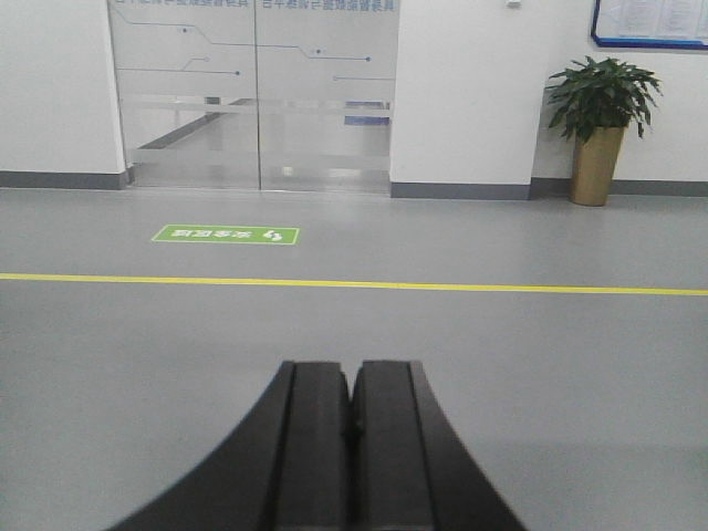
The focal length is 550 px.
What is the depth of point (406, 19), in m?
3.36
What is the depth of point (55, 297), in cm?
221.0
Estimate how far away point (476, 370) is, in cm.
178.4
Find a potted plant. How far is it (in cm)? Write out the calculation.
Position in the image: (601, 96)
Opposite edges: (571, 185), (614, 59)
Size in the image = √((614 − 571)² + (185 − 59)²) = 133 px
Actual size ≈ 81.8 cm
Distance = focal length × actual size / size in the image = 550 × 81.8 / 133 = 338.3 cm
